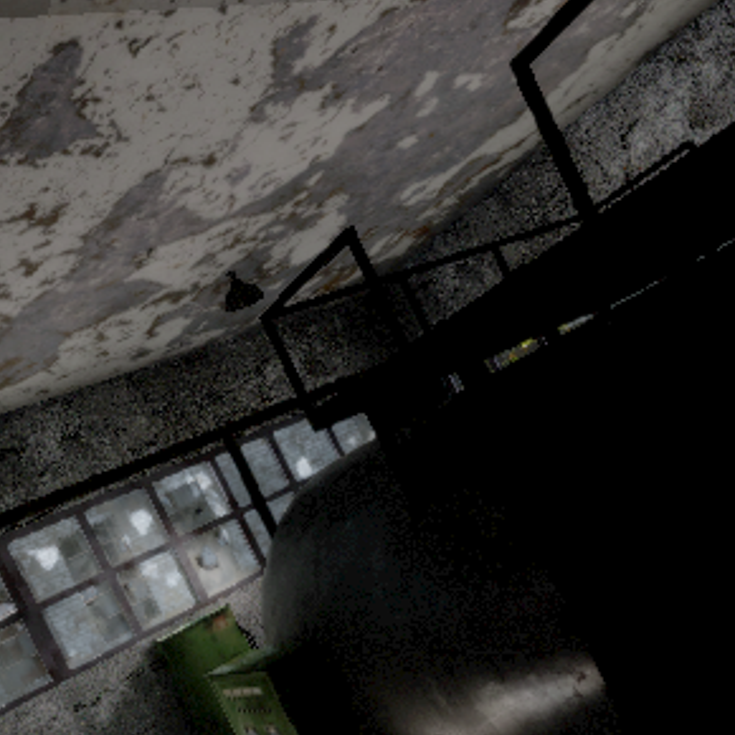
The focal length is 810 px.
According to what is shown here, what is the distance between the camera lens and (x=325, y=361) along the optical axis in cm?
1686

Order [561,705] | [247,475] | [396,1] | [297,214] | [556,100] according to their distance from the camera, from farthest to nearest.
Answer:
[556,100] → [297,214] → [247,475] → [396,1] → [561,705]

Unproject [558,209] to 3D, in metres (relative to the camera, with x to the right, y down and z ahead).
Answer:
(3.11, -2.45, 13.89)

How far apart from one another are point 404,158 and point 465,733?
25.6 feet

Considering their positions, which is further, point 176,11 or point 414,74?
point 414,74

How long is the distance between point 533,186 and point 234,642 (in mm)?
9106

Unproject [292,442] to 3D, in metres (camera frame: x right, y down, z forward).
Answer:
(-3.97, 4.20, 43.12)

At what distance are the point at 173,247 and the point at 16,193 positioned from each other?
9.60 ft

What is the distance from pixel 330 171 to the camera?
10305mm

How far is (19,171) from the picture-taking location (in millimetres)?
6954

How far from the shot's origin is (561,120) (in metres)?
12.9

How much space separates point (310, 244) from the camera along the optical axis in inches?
499

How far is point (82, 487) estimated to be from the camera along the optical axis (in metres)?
7.38

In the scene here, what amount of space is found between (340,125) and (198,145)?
1.80 metres

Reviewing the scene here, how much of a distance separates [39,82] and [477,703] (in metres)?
5.21

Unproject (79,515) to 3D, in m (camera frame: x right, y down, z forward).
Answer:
(-4.77, 2.50, 13.18)

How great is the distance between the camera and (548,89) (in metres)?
11.4

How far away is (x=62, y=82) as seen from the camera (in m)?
6.20

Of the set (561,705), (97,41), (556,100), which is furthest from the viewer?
(556,100)

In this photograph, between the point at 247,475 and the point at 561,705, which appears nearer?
the point at 561,705

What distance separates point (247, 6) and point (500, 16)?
3205mm

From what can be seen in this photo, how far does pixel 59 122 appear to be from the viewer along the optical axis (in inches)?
261

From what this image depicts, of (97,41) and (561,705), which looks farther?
(97,41)
